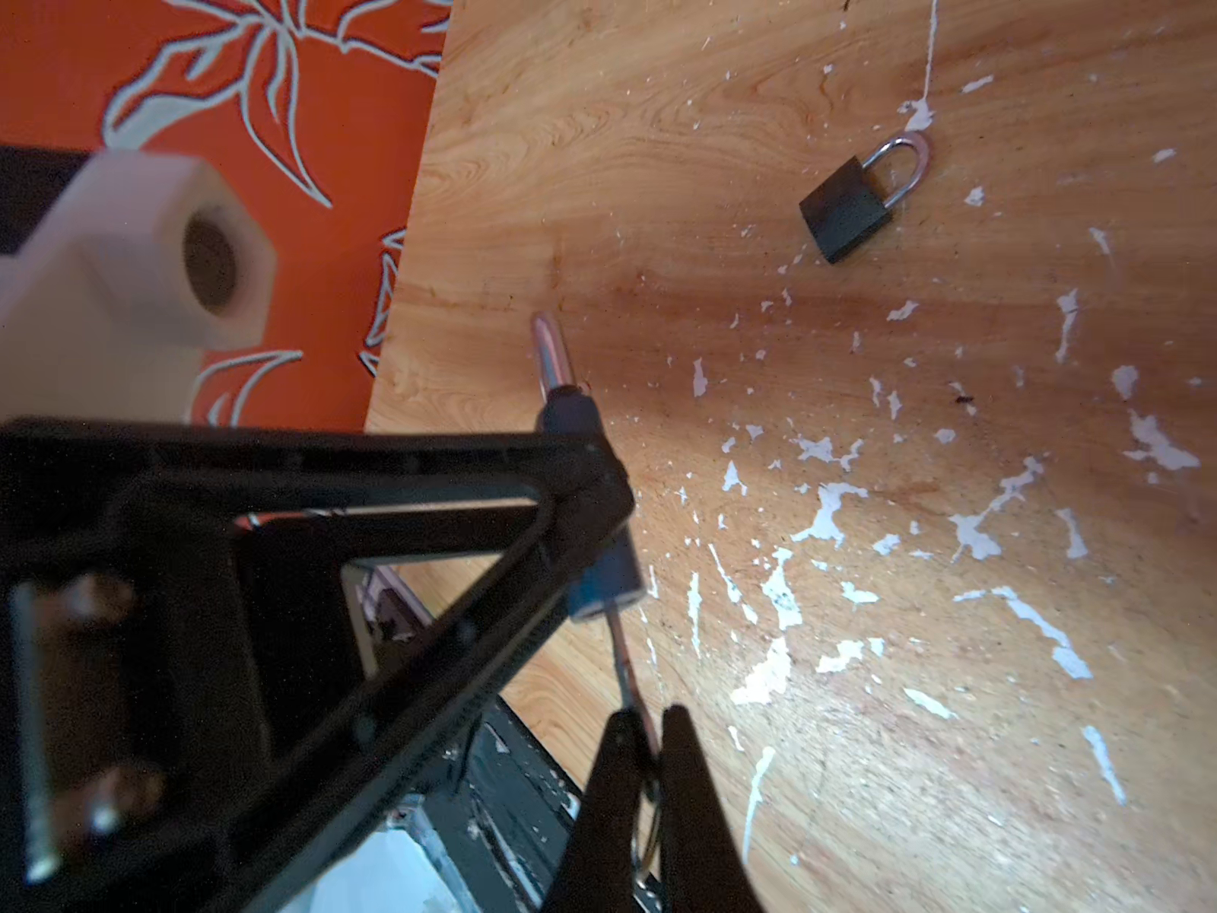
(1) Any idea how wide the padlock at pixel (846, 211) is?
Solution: 31 millimeters
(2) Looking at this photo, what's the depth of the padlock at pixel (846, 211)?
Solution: 214 millimeters
